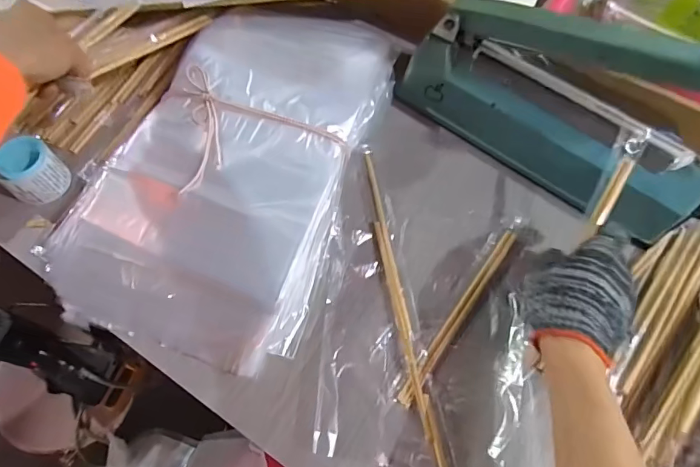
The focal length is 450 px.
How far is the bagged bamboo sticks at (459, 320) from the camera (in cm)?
42.4
